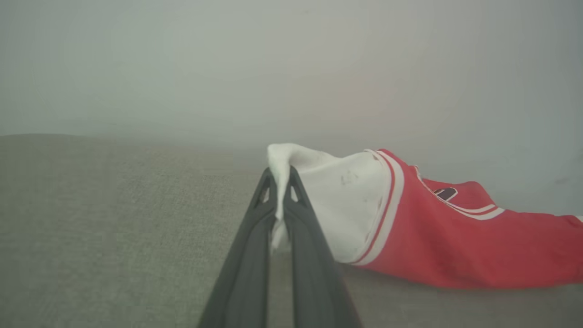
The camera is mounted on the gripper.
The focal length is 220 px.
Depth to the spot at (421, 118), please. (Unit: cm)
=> It's about 42.7 cm away.
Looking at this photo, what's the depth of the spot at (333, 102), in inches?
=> It's 16.2 in away.
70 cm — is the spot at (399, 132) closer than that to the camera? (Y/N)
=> Y.
